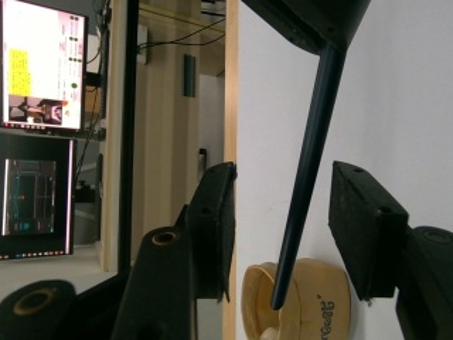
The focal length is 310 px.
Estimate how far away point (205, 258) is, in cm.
7.5
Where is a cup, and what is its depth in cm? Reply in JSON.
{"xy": [306, 303], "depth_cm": 24.5}
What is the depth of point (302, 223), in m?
0.106
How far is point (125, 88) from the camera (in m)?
1.108
